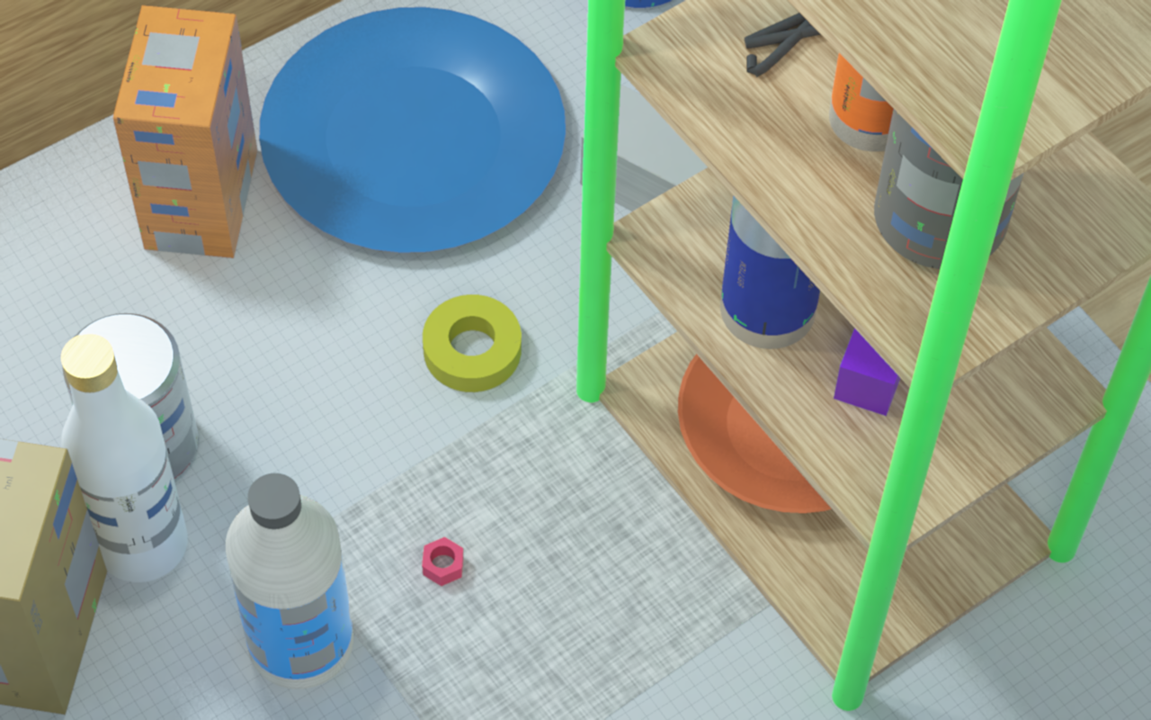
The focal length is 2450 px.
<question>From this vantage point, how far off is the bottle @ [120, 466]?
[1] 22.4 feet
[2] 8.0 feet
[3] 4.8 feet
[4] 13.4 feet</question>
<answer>[3]</answer>
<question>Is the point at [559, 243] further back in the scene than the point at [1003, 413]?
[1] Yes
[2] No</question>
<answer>[1]</answer>
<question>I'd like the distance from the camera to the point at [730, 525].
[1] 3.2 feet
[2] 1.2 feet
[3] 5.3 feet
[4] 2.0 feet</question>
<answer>[3]</answer>
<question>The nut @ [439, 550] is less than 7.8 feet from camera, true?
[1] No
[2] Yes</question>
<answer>[2]</answer>
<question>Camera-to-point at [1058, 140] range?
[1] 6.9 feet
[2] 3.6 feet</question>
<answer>[2]</answer>
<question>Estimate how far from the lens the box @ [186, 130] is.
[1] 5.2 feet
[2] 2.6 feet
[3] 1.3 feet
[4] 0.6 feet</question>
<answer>[1]</answer>
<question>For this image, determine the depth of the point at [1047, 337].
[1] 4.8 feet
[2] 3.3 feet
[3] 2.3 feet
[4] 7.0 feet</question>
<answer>[1]</answer>
